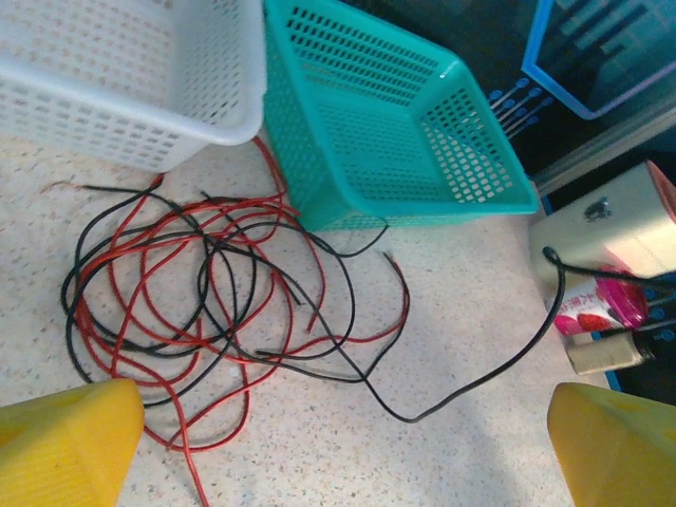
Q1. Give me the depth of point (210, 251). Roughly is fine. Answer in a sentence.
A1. The distance between the lens and point (210, 251) is 0.34 metres.

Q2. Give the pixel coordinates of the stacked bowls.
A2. I can't tell, because I don't see any stacked bowls.

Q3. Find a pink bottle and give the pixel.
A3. (605, 307)

